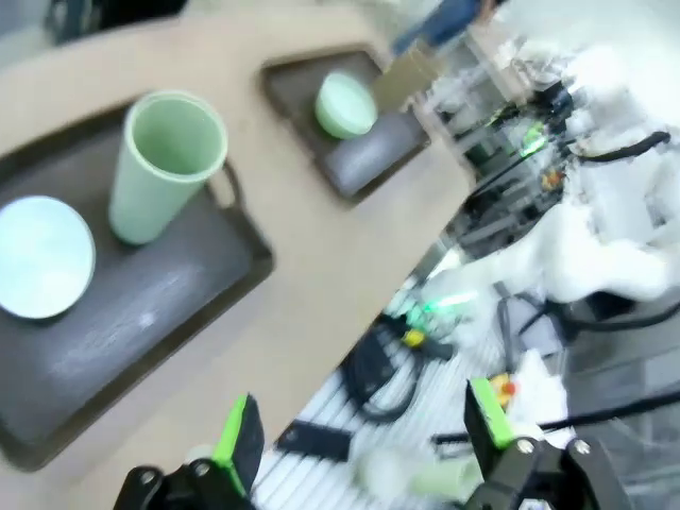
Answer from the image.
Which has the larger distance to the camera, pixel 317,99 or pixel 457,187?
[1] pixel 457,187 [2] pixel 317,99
1
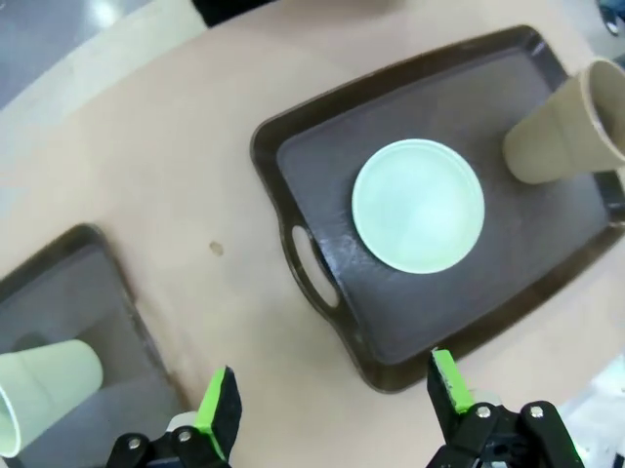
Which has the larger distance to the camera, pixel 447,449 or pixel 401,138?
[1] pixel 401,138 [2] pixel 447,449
1
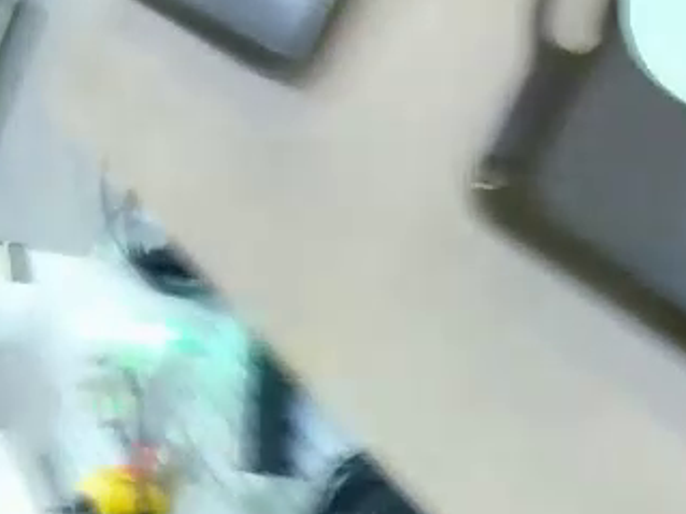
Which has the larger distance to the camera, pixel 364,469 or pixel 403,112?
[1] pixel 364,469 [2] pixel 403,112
1
